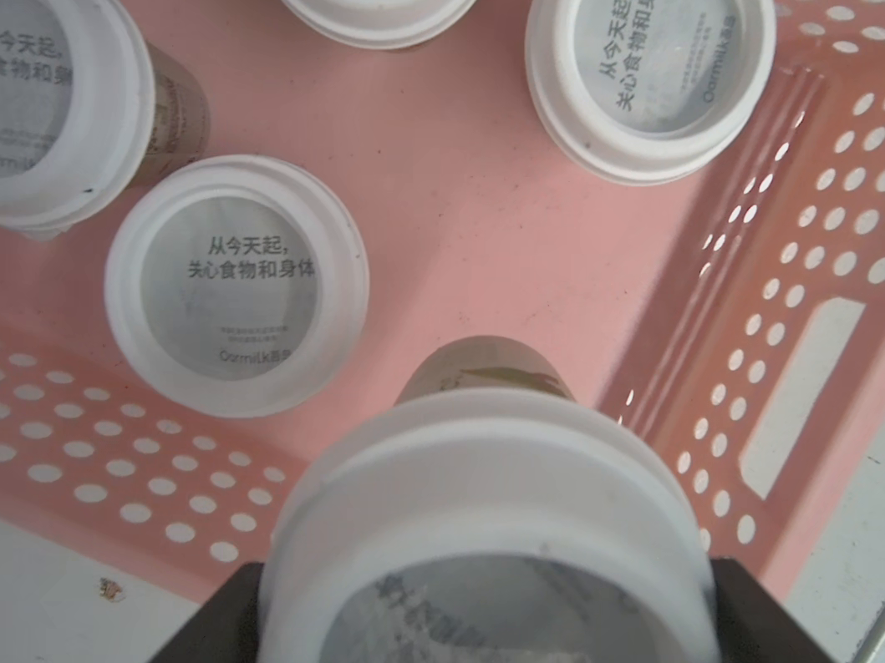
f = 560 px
The width across the white-lidded yogurt cup at <238, 264> works out to 7.3 cm.
The picture puts the white-lidded yogurt cup at <238, 264> at a depth of 16.6 cm.
